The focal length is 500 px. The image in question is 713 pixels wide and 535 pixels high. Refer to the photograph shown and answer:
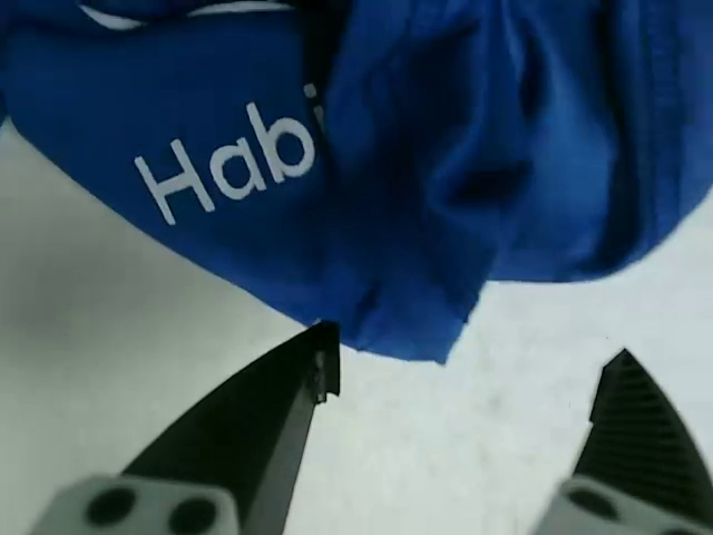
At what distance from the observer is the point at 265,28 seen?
132 mm

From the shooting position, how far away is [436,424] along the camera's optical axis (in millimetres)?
172

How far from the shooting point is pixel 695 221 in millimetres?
154

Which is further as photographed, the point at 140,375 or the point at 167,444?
the point at 140,375

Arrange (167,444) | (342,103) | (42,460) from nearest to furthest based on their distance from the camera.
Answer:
(167,444), (342,103), (42,460)

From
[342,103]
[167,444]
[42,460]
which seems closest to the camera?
[167,444]

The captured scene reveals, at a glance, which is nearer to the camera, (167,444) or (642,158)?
(167,444)

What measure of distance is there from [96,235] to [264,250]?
49 millimetres

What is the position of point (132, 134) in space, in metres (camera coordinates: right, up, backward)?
(-0.065, 0.037, -0.140)

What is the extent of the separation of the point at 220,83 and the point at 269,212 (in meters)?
0.037

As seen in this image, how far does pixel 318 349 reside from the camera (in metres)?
0.120

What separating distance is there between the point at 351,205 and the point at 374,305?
3.2 centimetres

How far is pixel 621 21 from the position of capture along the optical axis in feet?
0.447

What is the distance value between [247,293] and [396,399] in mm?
61

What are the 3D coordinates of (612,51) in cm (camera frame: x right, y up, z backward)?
(6.8, 6.0, -14.0)

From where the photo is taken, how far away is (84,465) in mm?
170

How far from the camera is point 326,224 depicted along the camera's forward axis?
15.0 centimetres

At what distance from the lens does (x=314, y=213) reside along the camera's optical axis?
149 mm

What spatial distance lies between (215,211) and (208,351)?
0.046m

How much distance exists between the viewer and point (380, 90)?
14.1 cm

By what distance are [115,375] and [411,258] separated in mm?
102

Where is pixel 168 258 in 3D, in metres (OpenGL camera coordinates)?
(-0.059, 0.003, -0.151)

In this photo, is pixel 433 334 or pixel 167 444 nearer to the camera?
pixel 167 444
